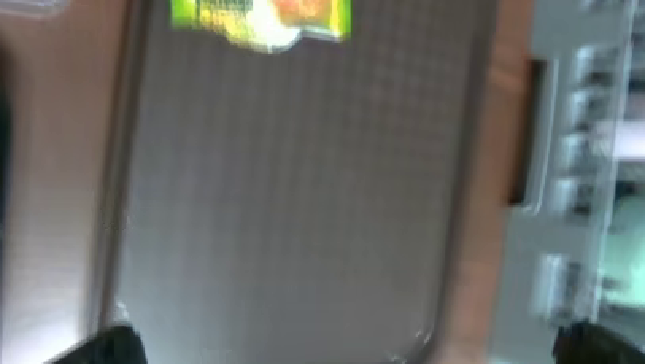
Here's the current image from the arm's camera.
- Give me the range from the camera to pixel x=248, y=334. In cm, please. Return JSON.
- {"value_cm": 39.4}
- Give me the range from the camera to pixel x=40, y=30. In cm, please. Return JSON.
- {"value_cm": 31.4}
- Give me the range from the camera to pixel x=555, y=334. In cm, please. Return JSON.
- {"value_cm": 46.0}
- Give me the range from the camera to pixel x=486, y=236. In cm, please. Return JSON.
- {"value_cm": 49.4}
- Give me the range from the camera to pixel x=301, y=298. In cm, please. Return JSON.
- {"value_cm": 41.1}
